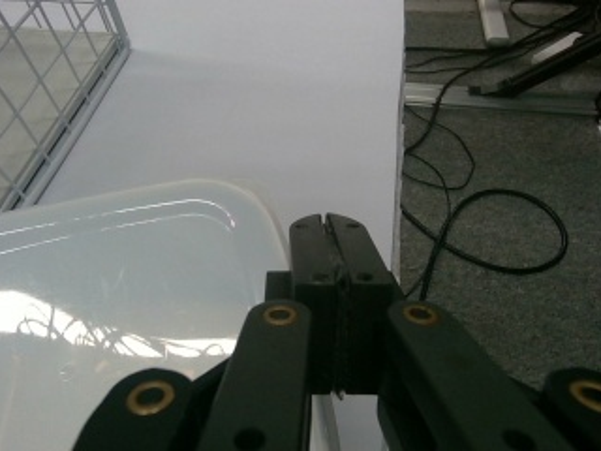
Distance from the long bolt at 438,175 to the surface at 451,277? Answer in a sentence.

I can't spot any long bolt.

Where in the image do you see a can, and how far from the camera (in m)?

I can't see the can here.

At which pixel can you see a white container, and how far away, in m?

81,282, 0.177 m

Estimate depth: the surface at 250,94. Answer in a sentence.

The camera depth at the surface at 250,94 is 0.258 m.

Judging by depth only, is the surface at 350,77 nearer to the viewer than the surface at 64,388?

No.

